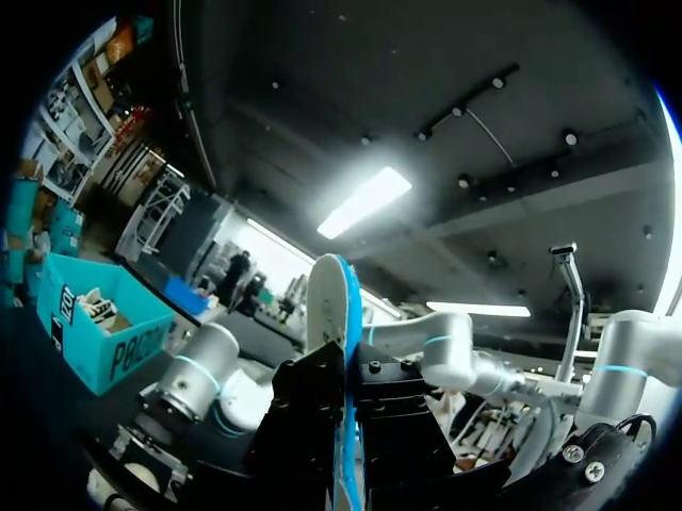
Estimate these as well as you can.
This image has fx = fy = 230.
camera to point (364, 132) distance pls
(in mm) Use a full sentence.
In camera coordinates, point (364, 132) has a depth of 1975mm.
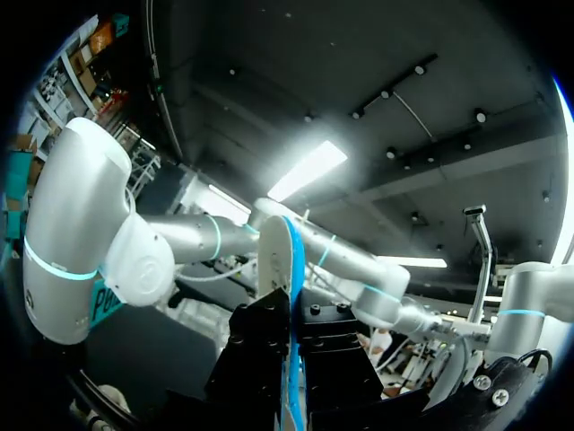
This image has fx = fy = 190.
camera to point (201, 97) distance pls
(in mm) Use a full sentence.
In camera coordinates, point (201, 97) has a depth of 2314mm.
